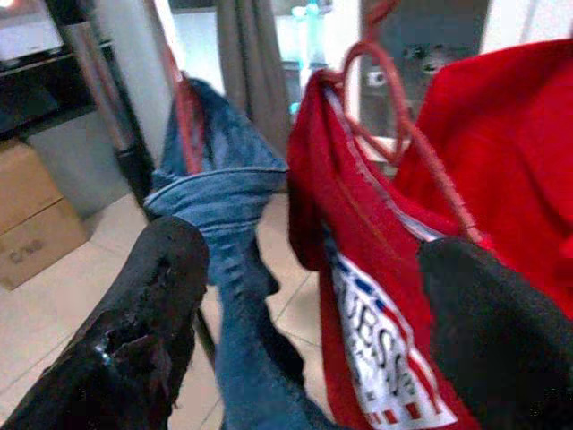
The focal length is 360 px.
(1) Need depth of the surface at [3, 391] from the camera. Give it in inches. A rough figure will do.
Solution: 39 in
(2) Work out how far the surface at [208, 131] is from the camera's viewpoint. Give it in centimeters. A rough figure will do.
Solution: 40 cm
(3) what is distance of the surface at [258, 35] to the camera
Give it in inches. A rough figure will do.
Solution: 45 in
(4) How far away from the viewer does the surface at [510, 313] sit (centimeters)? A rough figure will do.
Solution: 7 cm
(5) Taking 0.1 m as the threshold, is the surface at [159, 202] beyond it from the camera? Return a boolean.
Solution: True
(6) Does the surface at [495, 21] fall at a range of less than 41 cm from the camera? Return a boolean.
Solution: False
